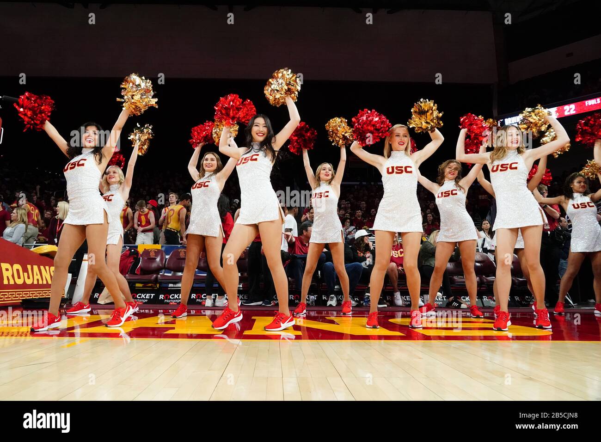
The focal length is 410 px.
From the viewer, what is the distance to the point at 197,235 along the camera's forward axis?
4.65 m

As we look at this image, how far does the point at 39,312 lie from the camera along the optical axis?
211 inches

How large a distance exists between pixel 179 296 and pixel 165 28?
11013 millimetres

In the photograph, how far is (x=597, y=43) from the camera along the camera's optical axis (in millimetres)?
15672

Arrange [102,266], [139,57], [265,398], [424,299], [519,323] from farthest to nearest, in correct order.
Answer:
1. [139,57]
2. [424,299]
3. [519,323]
4. [102,266]
5. [265,398]

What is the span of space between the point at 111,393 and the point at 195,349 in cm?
114

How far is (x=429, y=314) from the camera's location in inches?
202

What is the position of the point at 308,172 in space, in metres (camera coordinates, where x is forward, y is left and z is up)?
(5.40, -0.10, 0.65)

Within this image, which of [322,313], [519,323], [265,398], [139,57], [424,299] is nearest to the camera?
[265,398]

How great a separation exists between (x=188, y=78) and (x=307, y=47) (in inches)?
172

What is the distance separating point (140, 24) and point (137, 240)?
916cm

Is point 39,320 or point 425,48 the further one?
point 425,48

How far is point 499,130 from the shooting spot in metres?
4.31

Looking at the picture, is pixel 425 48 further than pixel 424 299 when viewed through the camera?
Yes

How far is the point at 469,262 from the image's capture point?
189 inches

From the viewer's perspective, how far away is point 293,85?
379 centimetres

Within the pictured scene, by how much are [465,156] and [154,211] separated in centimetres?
754

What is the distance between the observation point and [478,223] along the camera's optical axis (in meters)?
15.3

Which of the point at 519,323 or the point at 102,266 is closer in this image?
the point at 102,266

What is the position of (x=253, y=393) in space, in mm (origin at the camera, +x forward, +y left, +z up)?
(1670, 192, -706)

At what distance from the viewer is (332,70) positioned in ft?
48.0

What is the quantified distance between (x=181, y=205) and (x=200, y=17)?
368 inches

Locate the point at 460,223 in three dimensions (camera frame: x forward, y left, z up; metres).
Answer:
(4.78, -1.87, -0.03)
